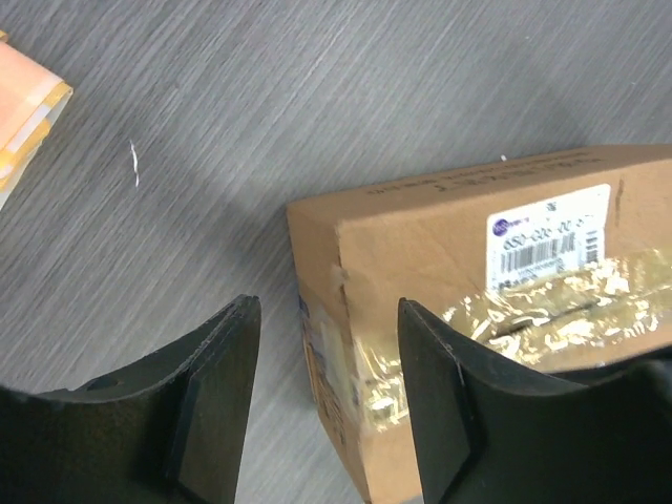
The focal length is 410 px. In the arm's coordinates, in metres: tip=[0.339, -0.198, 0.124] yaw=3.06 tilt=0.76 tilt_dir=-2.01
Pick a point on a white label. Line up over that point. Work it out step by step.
White label: at (544, 238)
Going straight down, the gripper lands at: (272, 254)
Error right in the picture: about 0.117 m
Error up in the picture: about 0.016 m
Picture right, in the arm's axes = (cos(yaw), sin(yaw)) = (cos(3.06), sin(3.06)) = (-0.997, 0.082)
Picture up, in the arm's axes = (-sin(yaw), cos(yaw)) = (-0.082, -0.997)
Move = error right * picture right + error up * picture up = 0.117 * (-0.997, 0.082) + 0.016 * (-0.082, -0.997) = (-0.118, -0.006) m
Target = tip + move = (0.339, -0.198) + (-0.118, -0.006) = (0.221, -0.204) m
Length of the move = sqrt((-0.118)^2 + (-0.006)^2) = 0.118 m
Already lined up (within 0.02 m)? 0.118 >= 0.02, so no
